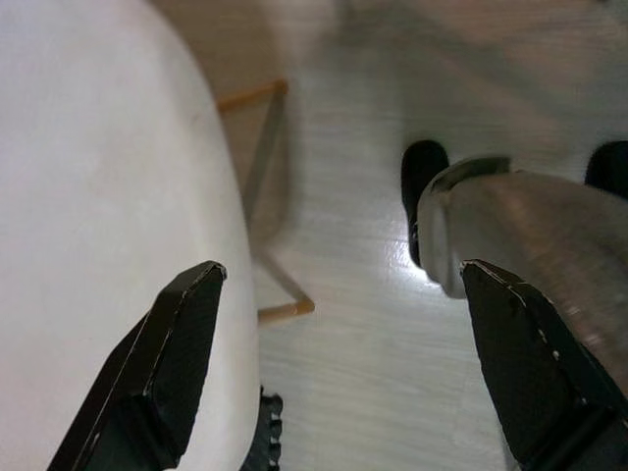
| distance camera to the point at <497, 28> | 54 centimeters |
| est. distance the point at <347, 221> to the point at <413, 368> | 29 centimeters |
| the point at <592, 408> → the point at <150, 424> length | 7 centimeters |
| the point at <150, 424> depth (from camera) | 7 centimeters |
